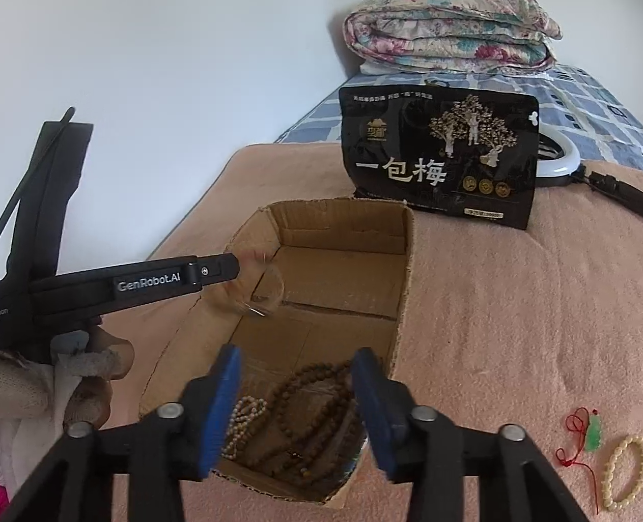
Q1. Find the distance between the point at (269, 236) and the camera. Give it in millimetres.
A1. 354 millimetres or so.

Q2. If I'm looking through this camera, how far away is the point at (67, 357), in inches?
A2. 4.4 inches.

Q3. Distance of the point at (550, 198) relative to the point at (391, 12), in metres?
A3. Estimated: 0.816 metres.

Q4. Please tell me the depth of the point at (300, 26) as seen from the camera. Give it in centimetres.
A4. Somewhere near 72.2 centimetres.

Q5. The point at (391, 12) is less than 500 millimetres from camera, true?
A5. No

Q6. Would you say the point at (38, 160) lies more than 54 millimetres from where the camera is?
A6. Yes

